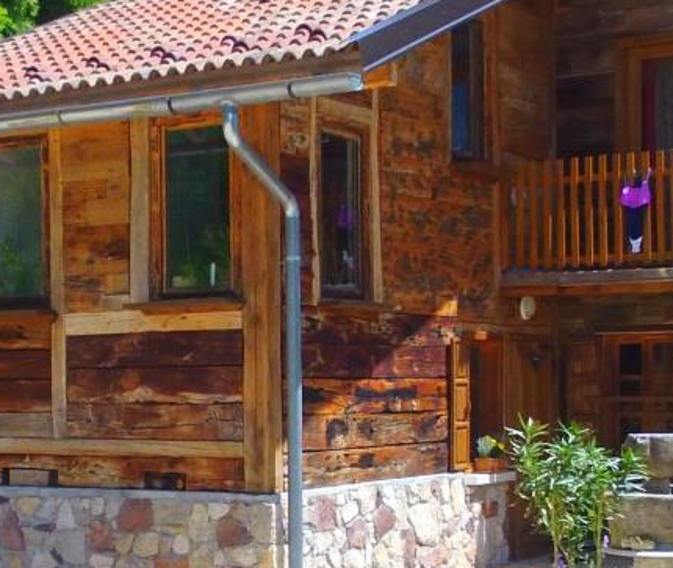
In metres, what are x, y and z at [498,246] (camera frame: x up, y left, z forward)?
(0.32, -1.37, 12.94)

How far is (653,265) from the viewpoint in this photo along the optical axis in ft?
40.2

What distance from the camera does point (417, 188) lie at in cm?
1190

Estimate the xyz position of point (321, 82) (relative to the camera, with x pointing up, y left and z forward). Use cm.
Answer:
(121, 9, 917)

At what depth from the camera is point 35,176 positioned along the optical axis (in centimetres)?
1156

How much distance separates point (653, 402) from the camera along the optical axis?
1344 cm

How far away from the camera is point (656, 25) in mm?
13296

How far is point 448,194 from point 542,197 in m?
0.99

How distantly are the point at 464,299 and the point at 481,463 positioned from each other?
1.39 m

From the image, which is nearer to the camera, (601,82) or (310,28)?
(310,28)

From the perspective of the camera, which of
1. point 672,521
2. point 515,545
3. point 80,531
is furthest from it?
point 515,545

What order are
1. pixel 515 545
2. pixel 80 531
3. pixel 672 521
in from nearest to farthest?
pixel 672 521 → pixel 80 531 → pixel 515 545

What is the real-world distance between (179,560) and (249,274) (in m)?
2.02

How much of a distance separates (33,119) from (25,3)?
22.5 meters

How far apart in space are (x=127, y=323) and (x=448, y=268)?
9.01 ft

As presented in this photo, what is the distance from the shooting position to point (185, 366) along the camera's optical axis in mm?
10668

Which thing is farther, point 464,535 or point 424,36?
point 464,535

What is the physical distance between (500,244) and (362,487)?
2.83 m

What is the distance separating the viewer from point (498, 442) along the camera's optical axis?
491 inches

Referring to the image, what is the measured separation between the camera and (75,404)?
11220 mm

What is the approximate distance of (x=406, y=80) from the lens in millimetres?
11866

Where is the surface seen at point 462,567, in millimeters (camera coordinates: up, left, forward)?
(-2248, -1004, 12347)

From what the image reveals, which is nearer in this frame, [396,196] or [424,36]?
[424,36]
